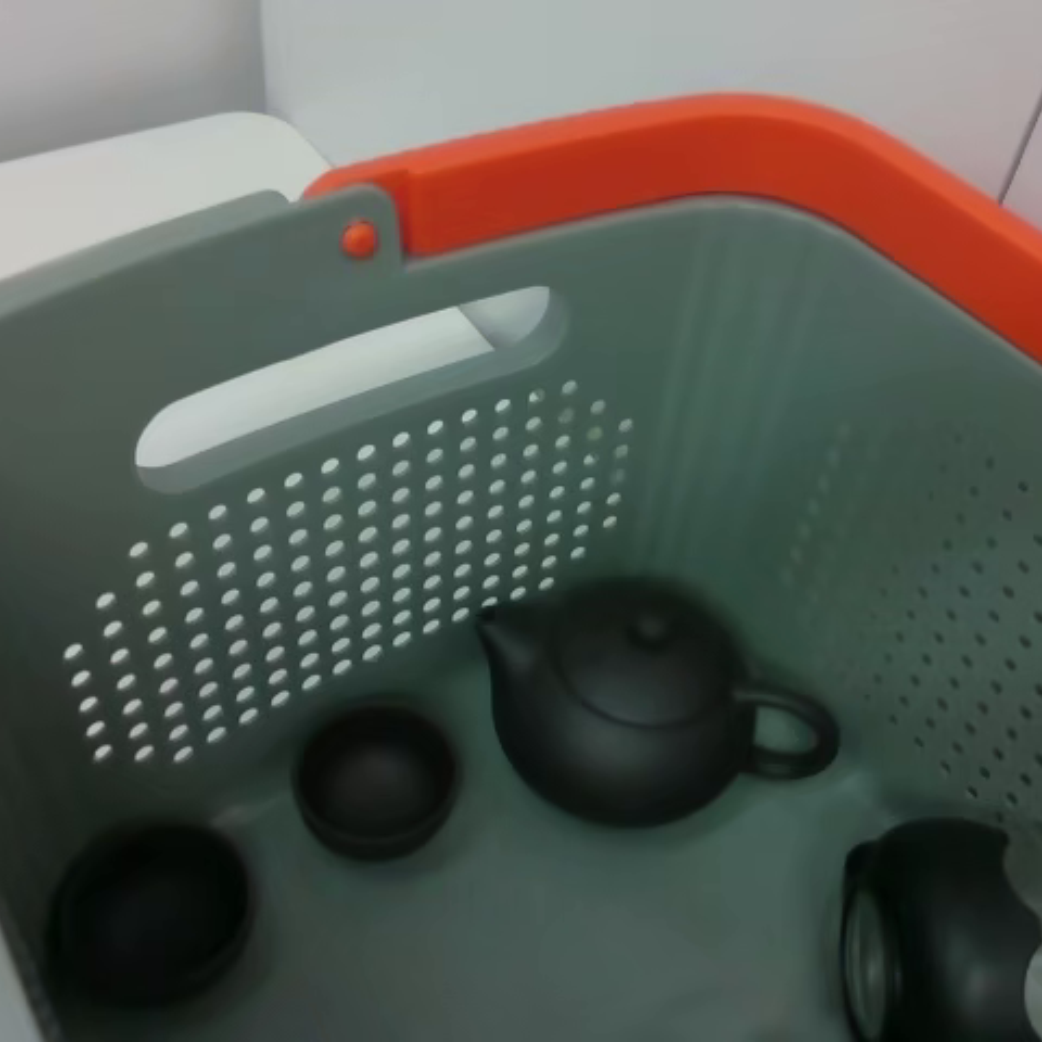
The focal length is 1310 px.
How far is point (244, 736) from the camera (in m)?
0.369
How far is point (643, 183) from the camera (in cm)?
32.1
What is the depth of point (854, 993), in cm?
34.8
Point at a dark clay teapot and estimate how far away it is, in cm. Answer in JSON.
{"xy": [628, 700], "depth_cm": 36.4}
